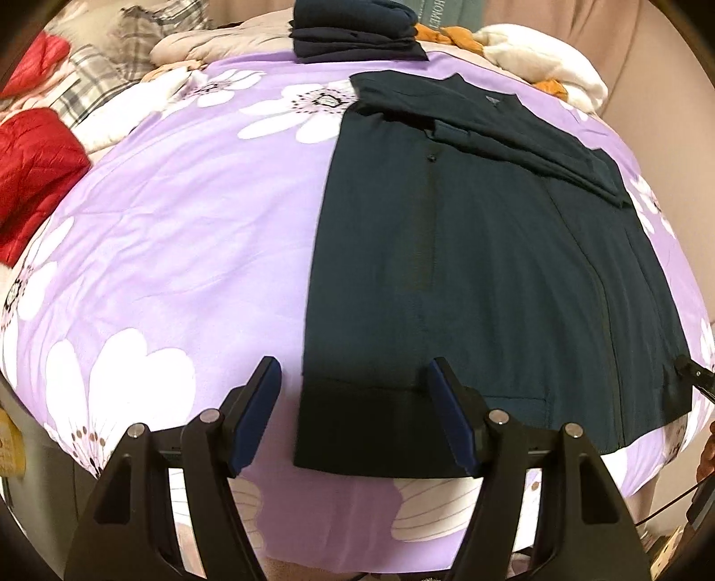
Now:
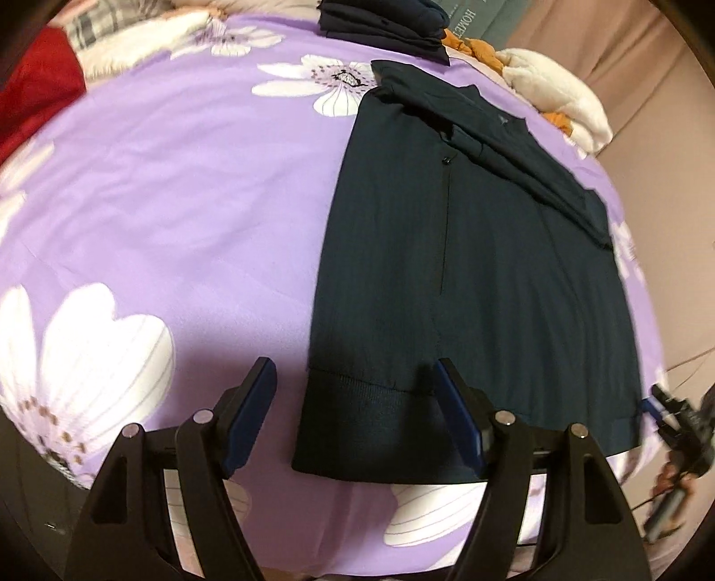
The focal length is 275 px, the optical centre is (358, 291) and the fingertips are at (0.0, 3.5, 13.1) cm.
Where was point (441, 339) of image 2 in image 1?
[430, 334]
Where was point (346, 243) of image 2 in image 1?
[331, 260]
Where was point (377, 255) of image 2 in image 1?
[362, 265]
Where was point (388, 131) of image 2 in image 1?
[369, 143]
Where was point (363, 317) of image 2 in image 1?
[350, 324]
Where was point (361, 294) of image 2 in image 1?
[347, 303]
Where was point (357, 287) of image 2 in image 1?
[343, 298]
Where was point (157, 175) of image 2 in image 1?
[166, 231]
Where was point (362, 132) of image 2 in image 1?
[343, 151]
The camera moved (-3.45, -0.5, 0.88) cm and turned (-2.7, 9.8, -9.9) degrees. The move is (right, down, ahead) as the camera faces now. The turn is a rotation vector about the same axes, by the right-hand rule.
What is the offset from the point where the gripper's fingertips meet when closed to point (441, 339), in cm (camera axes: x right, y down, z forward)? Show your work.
Same point in image 1: (430, 334)
Lens distortion: small
With the camera's turn undone = (430, 334) rotated by (2.7, -9.8, 9.9) degrees = (374, 327)
Shift in x = 374 - 441 = -67 px
Pixels from centre = 374 - 358 = 16 px
Depth = (focal length · move right - pixels from centre · move ahead) / shift = (275 · (-3.45) - 16 · 0.88) / (-67) = (-948.75 - 14.08) / (-67) = -962.83 / (-67) = 14.4 cm
Right of the camera ≈ 4.5 cm
Down from the camera ≈ 2.6 cm
From the fingertips = (right, down, depth) - fingertips = (4.5, 2.6, 14.4) - (0.0, 3.5, 13.1) = (4.5, -0.9, 1.3) cm
Would closing now pinch that exact spot? maybe
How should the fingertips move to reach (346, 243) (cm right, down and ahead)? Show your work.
Same point in image 1: (331, 260)
Lens distortion: small
With the camera's turn undone = (331, 260) rotated by (2.7, -9.8, 9.9) degrees = (289, 237)
Shift in x = 289 - 346 = -57 px
Pixels from centre = 289 - 358 = -69 px
Depth = (focal length · move right - pixels from centre · move ahead) / shift = (275 · (-3.45) - (-69) · 0.88) / (-57) = (-948.75 - (-60.72)) / (-57) = -888.03 / (-57) = 15.6 cm
Right of the camera = (x - centre x) · depth / focal length = (346 - 358) · 15.6 / 275 = -0.7 cm
Down from the camera = (y - centre y) · depth / focal length = (243 - 291) · 15.6 / 275 = -2.7 cm
From the fingertips = (right, down, depth) - fingertips = (-0.7, -2.7, 15.6) - (0.0, 3.5, 13.1) = (-0.7, -6.2, 2.5) cm
Would closing now pinch that exact spot? no
